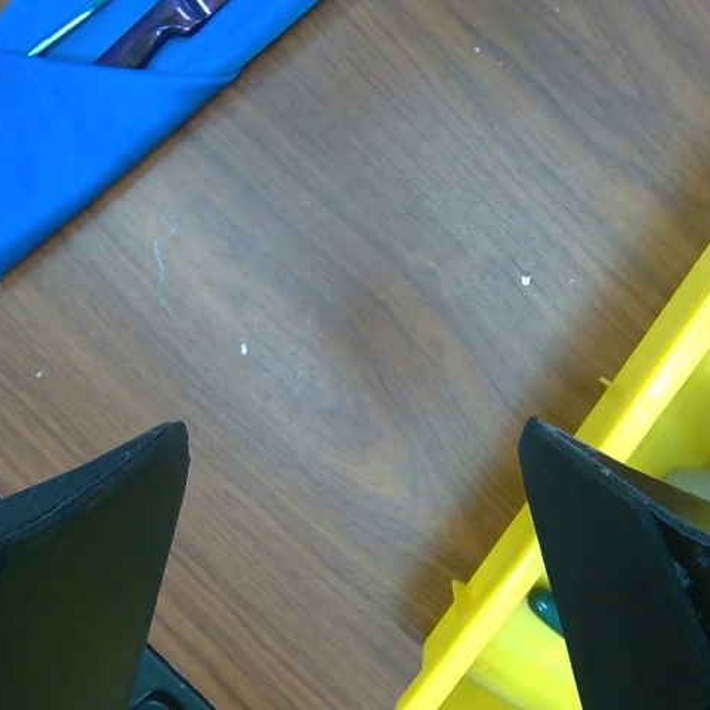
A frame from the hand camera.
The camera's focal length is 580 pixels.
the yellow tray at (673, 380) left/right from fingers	right: 12 cm
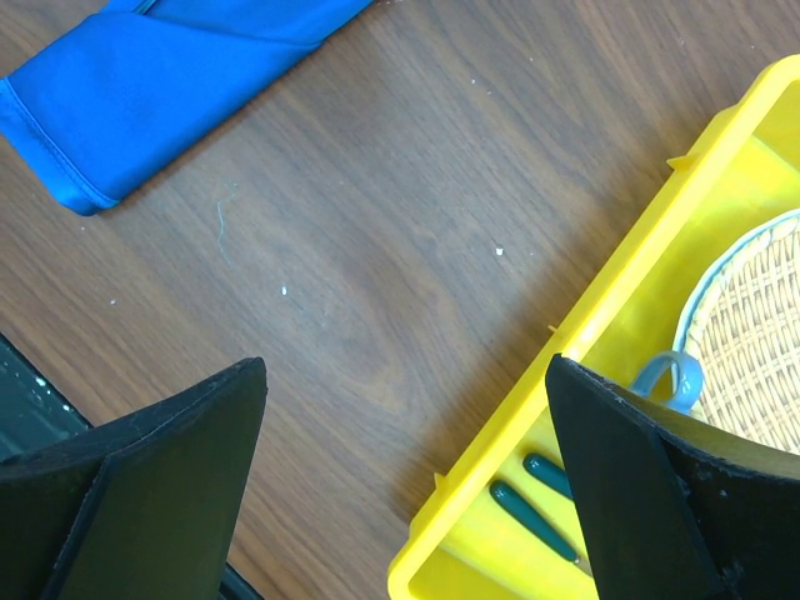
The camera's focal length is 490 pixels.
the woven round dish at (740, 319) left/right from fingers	right: 20 cm
